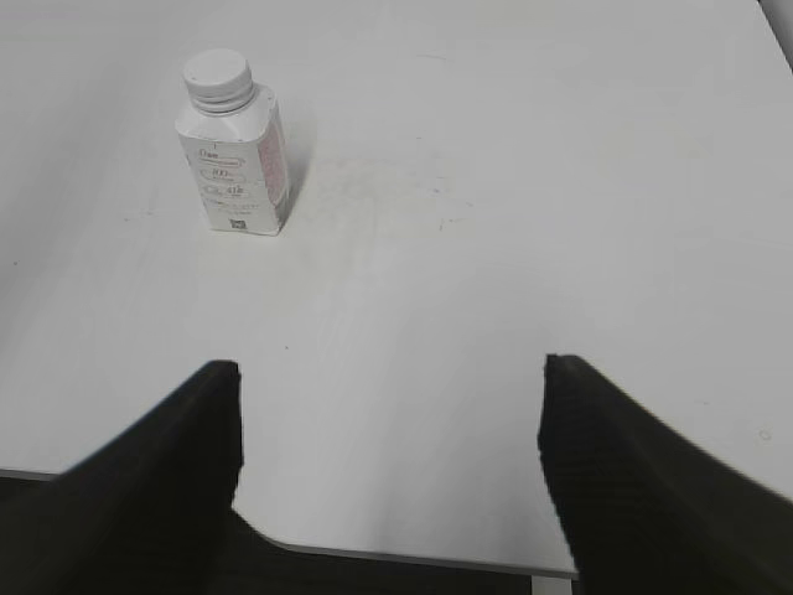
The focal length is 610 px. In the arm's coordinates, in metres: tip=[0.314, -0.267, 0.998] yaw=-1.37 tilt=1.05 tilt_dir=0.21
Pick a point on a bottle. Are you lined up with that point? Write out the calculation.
Bottle: at (236, 167)
Where the gripper would land, going straight down: (391, 593)
Offset right in the picture ≈ -0.098 m
Offset up in the picture ≈ 0.236 m
Picture right, in the arm's axes = (cos(yaw), sin(yaw)) = (cos(-1.37), sin(-1.37)) = (0.199, -0.980)
Picture up, in the arm's axes = (-sin(yaw), cos(yaw)) = (0.980, 0.199)
Move = offset right × picture right + offset up × picture up = -0.098 × (0.199, -0.980) + 0.236 × (0.980, 0.199) = (0.212, 0.143) m
Goal = tip + move = (0.314, -0.267) + (0.212, 0.143) = (0.526, -0.124) m
Distance to move = √(0.212² + 0.143²) = 0.256 m
Lined up (within 0.02 m)? 0.256 ≥ 0.02, so no
